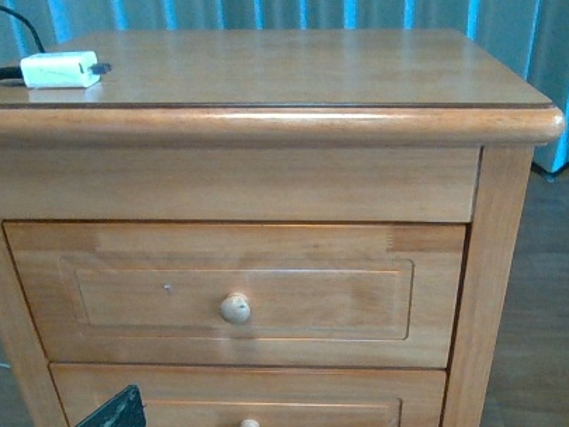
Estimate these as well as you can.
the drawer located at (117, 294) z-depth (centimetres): 48
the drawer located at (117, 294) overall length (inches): 14
